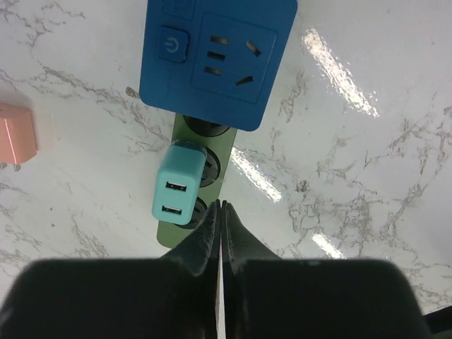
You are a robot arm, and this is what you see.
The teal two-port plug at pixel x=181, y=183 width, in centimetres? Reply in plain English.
The width across the teal two-port plug at pixel x=181, y=183 works out to 2.6 cm.

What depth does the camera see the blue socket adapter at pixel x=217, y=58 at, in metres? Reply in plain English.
The z-distance from the camera to the blue socket adapter at pixel x=217, y=58 is 0.118 m.

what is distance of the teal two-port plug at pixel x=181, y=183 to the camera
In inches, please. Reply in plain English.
The distance between the lens and the teal two-port plug at pixel x=181, y=183 is 6.5 in.

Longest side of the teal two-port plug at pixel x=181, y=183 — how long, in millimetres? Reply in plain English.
The object referred to as the teal two-port plug at pixel x=181, y=183 is roughly 55 mm long.

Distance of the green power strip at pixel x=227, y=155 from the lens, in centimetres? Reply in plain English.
Relative to the camera, the green power strip at pixel x=227, y=155 sits at a depth of 20.8 cm.

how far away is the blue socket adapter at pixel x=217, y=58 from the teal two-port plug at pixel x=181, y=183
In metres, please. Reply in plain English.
As the crow flies, the teal two-port plug at pixel x=181, y=183 to the blue socket adapter at pixel x=217, y=58 is 0.077 m.

